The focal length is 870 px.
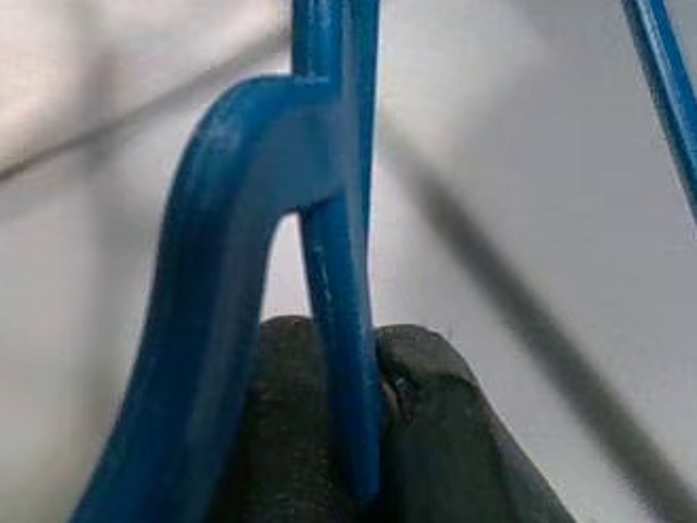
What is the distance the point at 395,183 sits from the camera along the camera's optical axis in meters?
0.17

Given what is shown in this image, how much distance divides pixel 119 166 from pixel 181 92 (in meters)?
0.02

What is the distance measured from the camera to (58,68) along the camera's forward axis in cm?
17.9

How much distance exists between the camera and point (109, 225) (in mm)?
168

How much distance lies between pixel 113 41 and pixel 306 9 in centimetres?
12.6

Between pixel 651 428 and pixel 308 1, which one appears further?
pixel 651 428

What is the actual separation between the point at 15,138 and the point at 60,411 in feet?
0.19

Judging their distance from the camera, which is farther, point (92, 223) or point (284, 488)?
point (92, 223)

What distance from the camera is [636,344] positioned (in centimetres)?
15.3

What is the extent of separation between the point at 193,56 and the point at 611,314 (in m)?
0.10

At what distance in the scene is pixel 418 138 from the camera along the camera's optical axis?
6.84 inches

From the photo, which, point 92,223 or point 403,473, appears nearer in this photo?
point 403,473

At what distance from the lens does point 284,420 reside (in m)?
0.07

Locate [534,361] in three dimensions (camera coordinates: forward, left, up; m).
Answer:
(0.154, -0.032, -0.017)

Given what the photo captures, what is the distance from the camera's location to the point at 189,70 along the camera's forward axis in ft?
0.59

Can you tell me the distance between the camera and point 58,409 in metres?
0.16

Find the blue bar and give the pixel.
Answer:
(342, 140)

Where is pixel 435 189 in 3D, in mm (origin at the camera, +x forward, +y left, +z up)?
(168, -16, 14)
